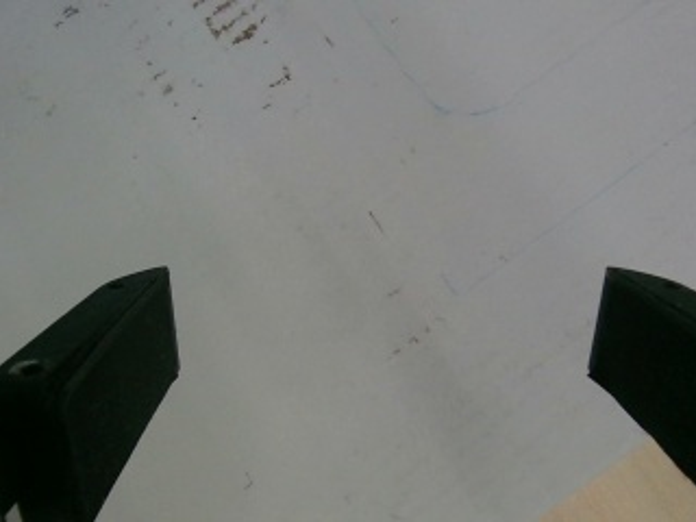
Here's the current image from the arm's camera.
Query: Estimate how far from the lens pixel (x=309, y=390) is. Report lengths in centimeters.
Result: ~25.5cm
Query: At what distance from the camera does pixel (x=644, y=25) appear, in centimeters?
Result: ~27.1cm
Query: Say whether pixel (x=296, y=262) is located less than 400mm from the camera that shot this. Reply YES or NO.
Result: YES
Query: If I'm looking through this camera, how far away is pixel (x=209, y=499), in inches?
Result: ~9.9in
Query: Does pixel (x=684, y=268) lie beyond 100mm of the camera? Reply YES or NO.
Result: YES
